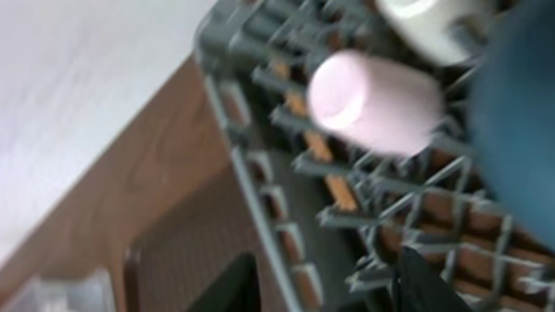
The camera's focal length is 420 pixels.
Q: length the pink cup please
(Unit: meters)
A: approximately 0.10m
